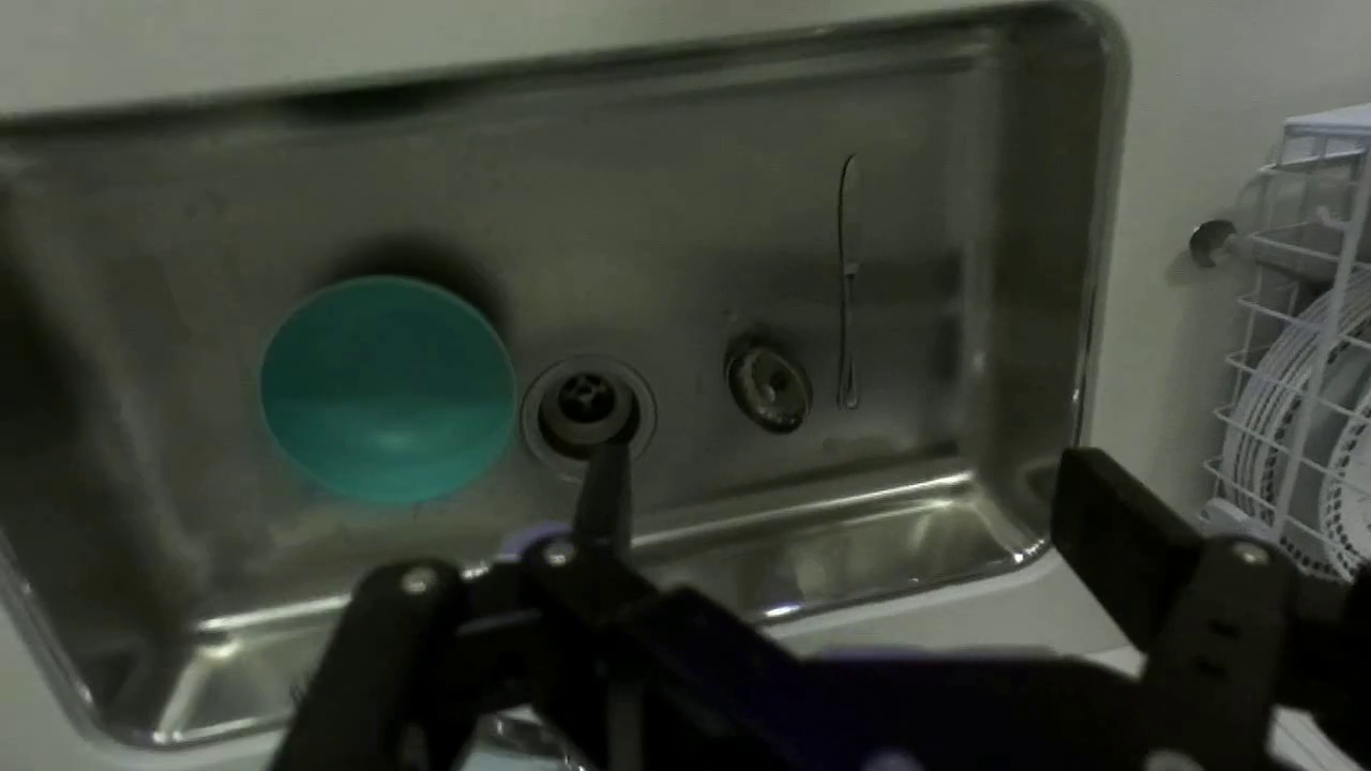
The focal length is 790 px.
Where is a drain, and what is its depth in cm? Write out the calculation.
Pixel: (587, 399)
Opposite edges: (524, 436), (649, 390)
Size in the image = √((649 - 524)² + (436 - 390)²) = 133 px
Real size ≈ 11.2 cm
Depth = focal length · real size / size in the image = 790 · 11.2 / 133 = 66.5 cm
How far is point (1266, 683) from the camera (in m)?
0.084
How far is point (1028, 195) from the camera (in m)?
0.611
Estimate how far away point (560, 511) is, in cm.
69.6
